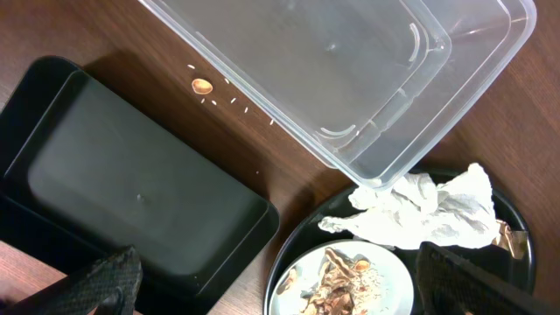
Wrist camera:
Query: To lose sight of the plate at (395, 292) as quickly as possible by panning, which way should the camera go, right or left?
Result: left
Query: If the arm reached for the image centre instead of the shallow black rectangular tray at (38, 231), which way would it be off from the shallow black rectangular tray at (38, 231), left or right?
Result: right
